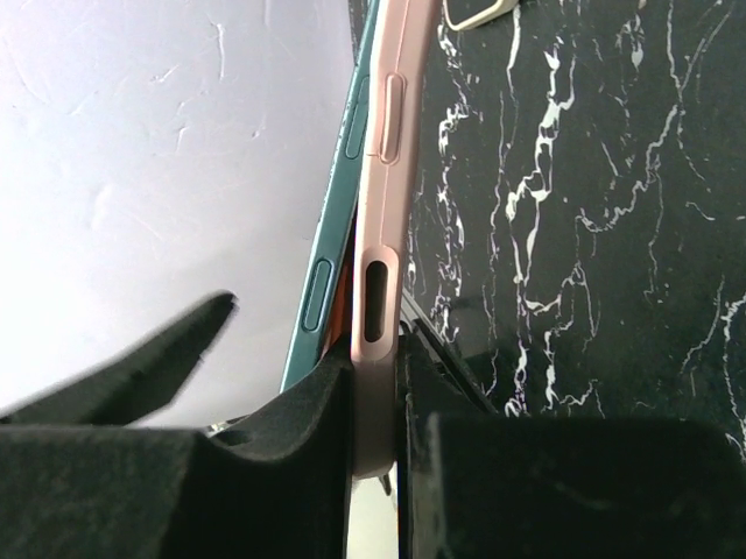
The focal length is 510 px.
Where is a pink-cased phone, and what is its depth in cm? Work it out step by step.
Location: (380, 177)
Endpoints: (355, 234), (405, 240)
Size in pixels = √((405 - 355)² + (240 - 234)²) = 50 px
Actual size ≈ 1.1 cm
Distance = focal length × actual size / size in pixels = 510 × 1.1 / 50 = 11.2 cm
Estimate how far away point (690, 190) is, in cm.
19.3
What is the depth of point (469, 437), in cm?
3.4
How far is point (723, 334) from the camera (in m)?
0.19
